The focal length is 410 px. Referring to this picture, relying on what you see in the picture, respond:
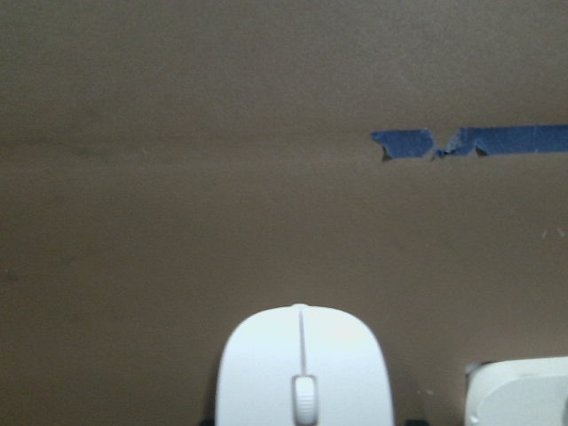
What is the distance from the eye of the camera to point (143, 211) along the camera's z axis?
0.483ft

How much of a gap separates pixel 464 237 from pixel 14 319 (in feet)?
0.541

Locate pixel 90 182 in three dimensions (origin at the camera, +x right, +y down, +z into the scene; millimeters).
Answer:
(-69, -12, 147)

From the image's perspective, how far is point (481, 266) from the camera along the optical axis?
0.487ft

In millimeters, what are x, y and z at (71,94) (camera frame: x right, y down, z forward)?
(-75, -43, 146)

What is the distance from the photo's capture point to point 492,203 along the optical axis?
148 millimetres

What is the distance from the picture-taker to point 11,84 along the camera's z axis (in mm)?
145

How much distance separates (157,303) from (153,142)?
0.057 meters

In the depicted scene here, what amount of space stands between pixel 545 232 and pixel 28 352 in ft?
0.629

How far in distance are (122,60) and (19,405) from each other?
0.427 feet

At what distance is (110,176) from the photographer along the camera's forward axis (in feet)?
0.482

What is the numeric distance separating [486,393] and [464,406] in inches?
0.50

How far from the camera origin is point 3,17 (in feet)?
0.473

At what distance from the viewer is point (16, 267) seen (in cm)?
14.8

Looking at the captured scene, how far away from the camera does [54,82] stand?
145 mm

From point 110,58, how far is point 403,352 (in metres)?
0.148

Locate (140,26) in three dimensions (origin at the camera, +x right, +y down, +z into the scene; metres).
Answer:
(-0.050, -0.066, 0.145)

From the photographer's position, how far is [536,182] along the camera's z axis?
14.7 cm
